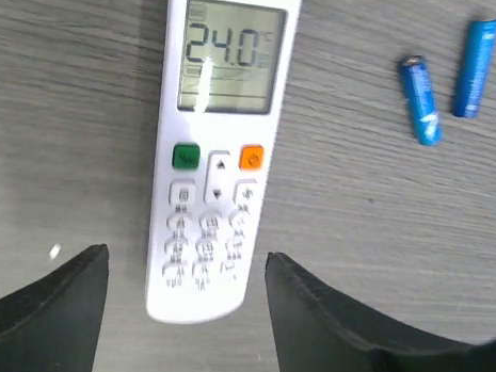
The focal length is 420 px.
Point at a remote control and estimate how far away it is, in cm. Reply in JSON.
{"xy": [233, 3], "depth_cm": 13.5}
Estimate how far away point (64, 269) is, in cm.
11.8
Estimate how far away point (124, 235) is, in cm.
18.4
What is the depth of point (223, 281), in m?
0.180
